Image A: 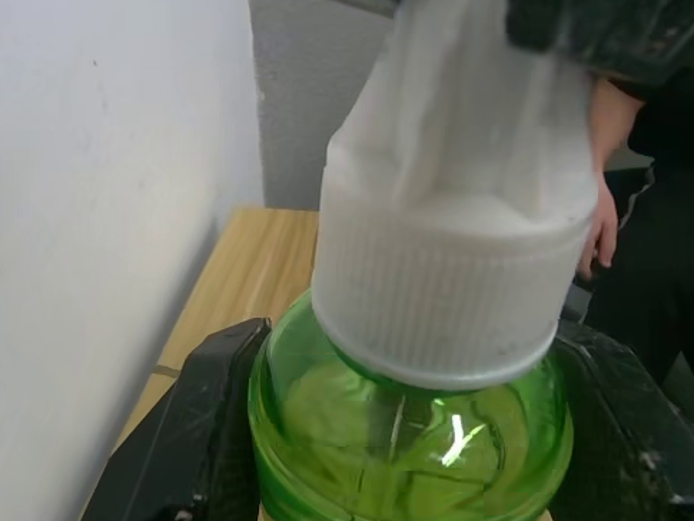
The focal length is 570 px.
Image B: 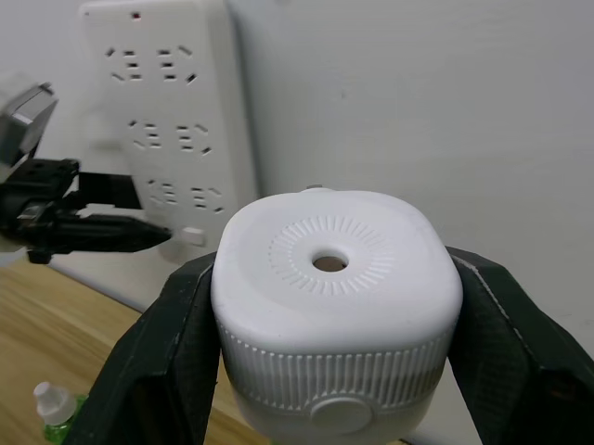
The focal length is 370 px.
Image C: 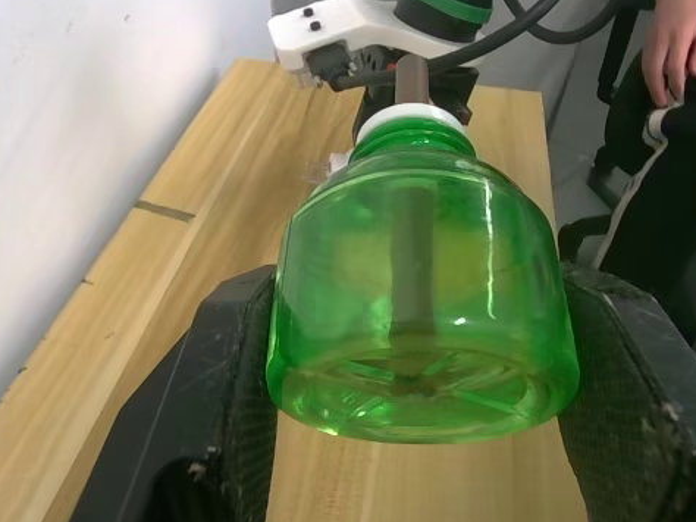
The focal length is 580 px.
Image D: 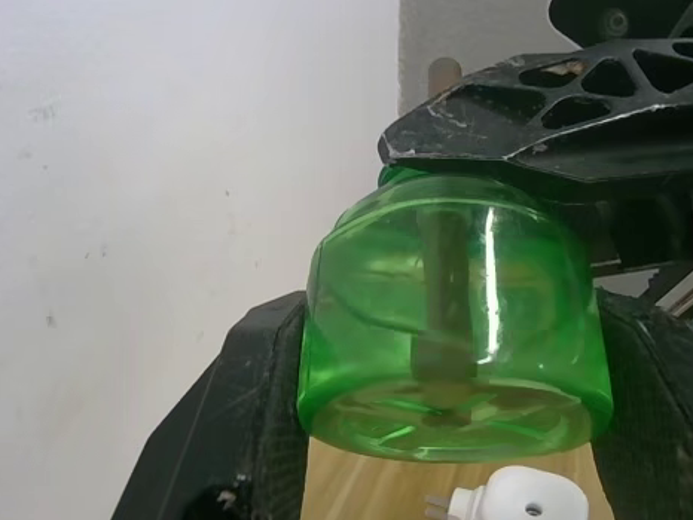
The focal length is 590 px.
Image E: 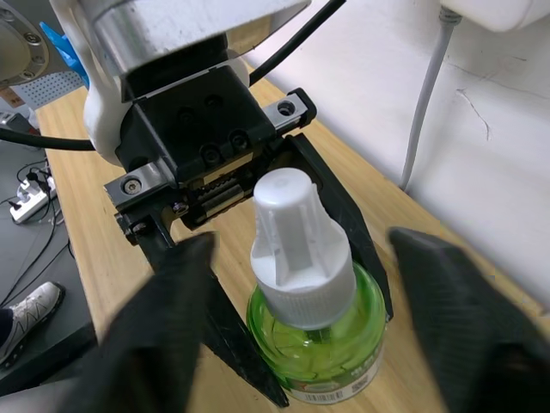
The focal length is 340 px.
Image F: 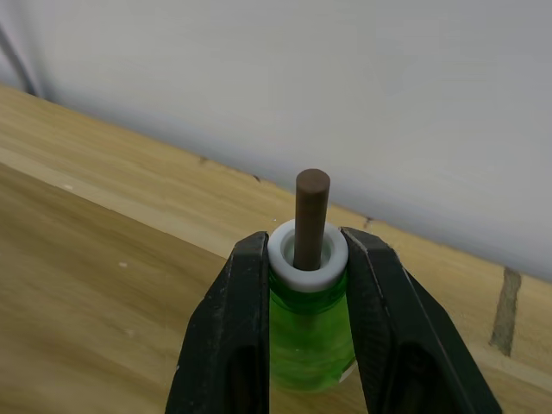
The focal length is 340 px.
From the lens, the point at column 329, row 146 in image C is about 45.5 centimetres away.
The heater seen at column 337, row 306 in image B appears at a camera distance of 7.1 centimetres.
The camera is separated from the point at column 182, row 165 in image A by 43.2 centimetres.
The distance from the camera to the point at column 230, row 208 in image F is 16.5 centimetres.
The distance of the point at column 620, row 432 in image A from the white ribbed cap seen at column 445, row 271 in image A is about 2.8 centimetres.
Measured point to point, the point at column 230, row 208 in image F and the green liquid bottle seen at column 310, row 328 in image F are 8.6 centimetres apart.
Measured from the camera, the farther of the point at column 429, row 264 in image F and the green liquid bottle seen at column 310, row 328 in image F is the point at column 429, row 264 in image F.
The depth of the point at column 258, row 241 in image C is 37.8 centimetres.
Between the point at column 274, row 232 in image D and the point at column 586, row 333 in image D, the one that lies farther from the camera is the point at column 274, row 232 in image D.
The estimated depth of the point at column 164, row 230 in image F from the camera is 15.4 centimetres.
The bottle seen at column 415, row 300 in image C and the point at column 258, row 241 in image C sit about 31.6 centimetres from each other.
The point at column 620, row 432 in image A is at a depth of 6.1 centimetres.
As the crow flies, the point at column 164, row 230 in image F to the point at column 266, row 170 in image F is 7.1 centimetres.
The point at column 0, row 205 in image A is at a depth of 23.6 centimetres.
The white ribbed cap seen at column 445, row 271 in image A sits 5.4 centimetres from the camera.
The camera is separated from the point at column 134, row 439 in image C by 6.2 centimetres.
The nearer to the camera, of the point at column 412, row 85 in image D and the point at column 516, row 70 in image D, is the point at column 516, row 70 in image D.
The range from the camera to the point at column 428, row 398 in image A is 6.2 centimetres.
